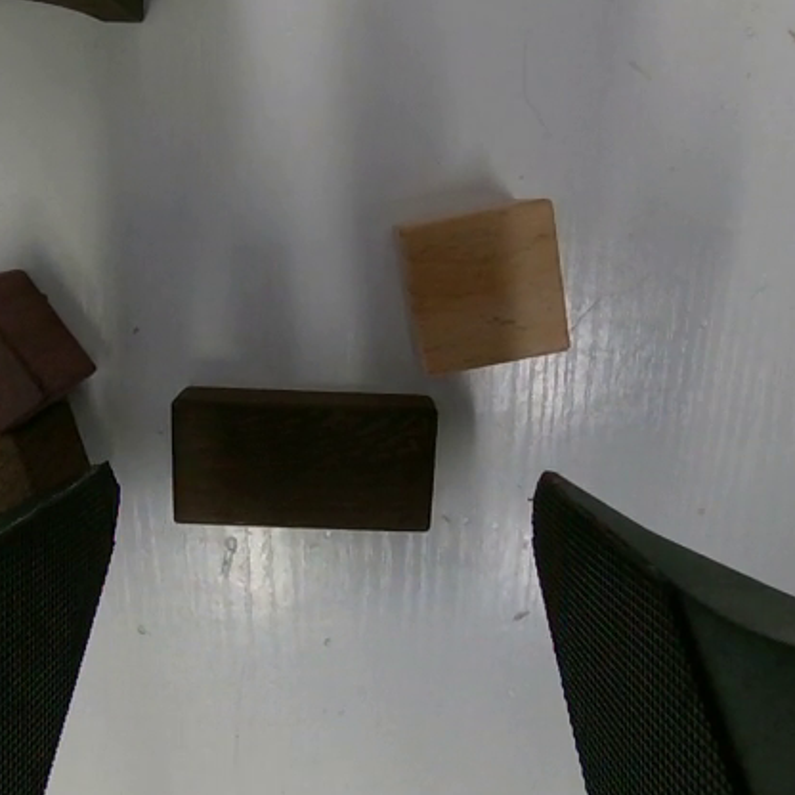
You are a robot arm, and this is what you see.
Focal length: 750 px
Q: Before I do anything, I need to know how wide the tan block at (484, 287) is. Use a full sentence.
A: The width of the tan block at (484, 287) is 3.0 cm.
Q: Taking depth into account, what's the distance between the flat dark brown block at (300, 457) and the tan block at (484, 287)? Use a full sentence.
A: The vector from the flat dark brown block at (300, 457) to the tan block at (484, 287) has a length of 5.6 cm.
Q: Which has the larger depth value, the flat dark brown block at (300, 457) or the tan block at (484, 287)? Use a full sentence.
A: Of the flat dark brown block at (300, 457) and the tan block at (484, 287), the one sitting further away is the flat dark brown block.
